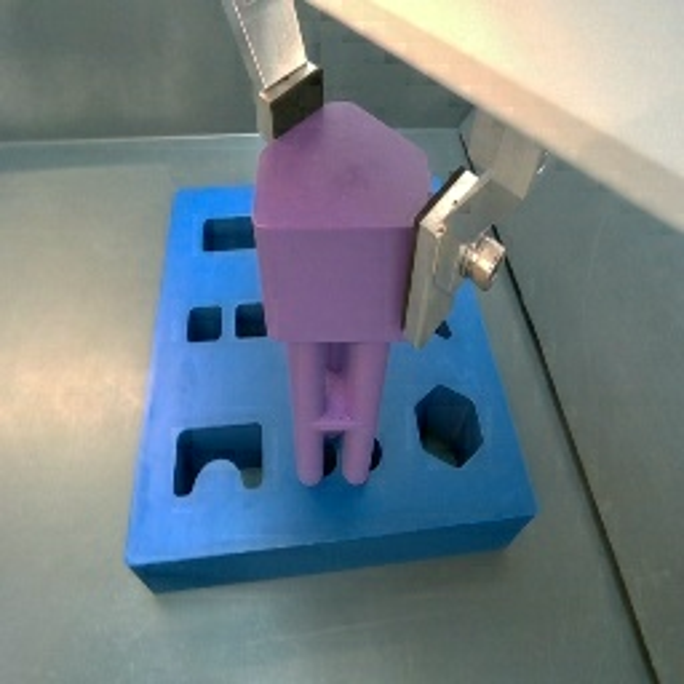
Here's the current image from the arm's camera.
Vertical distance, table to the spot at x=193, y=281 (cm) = 4.9
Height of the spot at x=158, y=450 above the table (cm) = 4.9
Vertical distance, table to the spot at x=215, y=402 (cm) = 4.9
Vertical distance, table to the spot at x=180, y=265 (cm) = 4.9
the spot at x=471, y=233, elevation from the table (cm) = 20.2
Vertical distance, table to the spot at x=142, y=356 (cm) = 0.0
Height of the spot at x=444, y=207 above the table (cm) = 20.7
